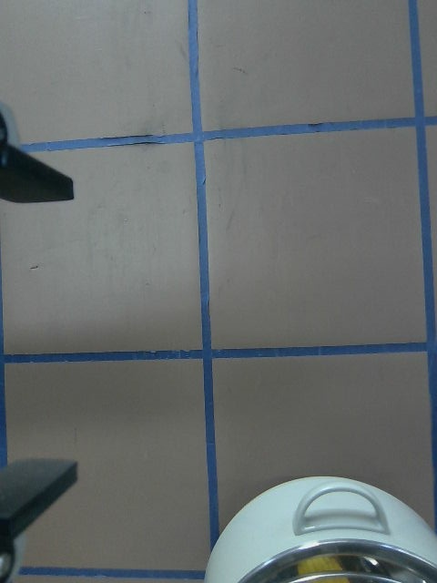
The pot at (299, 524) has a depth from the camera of 33 cm.
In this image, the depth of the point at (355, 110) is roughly 45 cm.
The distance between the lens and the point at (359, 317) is 45 cm.
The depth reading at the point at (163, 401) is 46 cm.
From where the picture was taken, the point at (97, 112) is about 48 cm away.
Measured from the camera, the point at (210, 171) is 46 cm away.
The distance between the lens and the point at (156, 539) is 46 cm.
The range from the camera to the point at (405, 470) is 44 cm.
